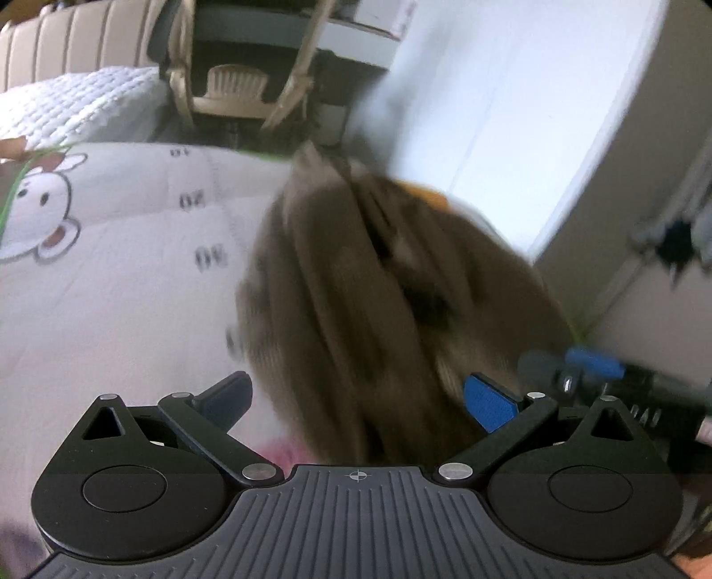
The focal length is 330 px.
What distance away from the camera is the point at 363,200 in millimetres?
345

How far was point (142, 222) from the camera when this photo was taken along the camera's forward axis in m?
0.296

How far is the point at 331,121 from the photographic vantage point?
169.3cm

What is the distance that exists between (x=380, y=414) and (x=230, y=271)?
0.607 feet

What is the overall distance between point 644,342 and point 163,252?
129.7 cm

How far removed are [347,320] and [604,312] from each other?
3.793 ft

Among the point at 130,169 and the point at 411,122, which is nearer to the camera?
the point at 130,169

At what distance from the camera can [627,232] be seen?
72.3 centimetres

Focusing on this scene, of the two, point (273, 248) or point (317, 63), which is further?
point (317, 63)

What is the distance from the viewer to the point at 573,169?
564 mm

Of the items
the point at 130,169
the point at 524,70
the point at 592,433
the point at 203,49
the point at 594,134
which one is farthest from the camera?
the point at 203,49

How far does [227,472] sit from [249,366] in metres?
0.184

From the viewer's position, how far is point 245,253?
1.020 feet

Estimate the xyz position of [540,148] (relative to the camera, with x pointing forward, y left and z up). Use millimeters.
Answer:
(636, -420, 351)

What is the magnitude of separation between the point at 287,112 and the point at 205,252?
2.698 feet

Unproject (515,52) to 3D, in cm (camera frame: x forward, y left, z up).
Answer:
(62.8, -41.0, 65.3)

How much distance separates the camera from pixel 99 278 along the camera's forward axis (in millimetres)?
236

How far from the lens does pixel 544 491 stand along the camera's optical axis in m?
0.050

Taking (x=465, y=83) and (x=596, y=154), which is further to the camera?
(x=465, y=83)

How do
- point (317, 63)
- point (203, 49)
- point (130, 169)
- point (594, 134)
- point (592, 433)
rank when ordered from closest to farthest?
point (592, 433) < point (130, 169) < point (594, 134) < point (203, 49) < point (317, 63)

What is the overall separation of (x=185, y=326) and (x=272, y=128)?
892mm

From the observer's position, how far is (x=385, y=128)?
4.411 ft

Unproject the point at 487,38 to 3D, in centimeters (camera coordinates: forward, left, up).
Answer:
(70.7, -37.6, 77.3)
